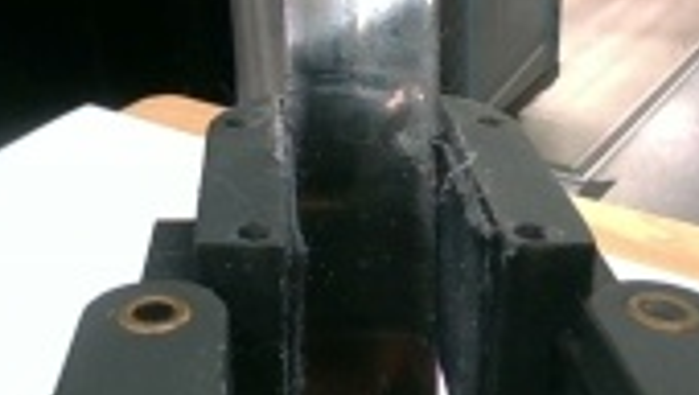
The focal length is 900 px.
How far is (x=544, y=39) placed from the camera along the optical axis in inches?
97.48

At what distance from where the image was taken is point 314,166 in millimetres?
83

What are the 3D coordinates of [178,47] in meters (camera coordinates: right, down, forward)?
(-0.311, -0.274, 1.592)

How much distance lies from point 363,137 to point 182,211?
0.461 metres

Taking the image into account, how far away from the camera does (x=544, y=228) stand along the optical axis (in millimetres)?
79

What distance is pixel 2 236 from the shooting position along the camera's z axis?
52.0 cm

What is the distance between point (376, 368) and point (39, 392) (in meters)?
0.352

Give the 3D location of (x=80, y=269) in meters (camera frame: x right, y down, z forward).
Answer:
(-0.148, 0.039, 0.483)

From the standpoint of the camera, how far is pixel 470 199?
0.278ft

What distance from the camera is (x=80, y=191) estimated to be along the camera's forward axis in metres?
0.562

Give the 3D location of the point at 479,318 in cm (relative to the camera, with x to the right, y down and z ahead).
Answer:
(1.1, 1.0, 8.0)

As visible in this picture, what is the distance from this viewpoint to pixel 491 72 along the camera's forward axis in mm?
2217

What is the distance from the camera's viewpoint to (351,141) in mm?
83

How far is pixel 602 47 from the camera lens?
286.2 cm
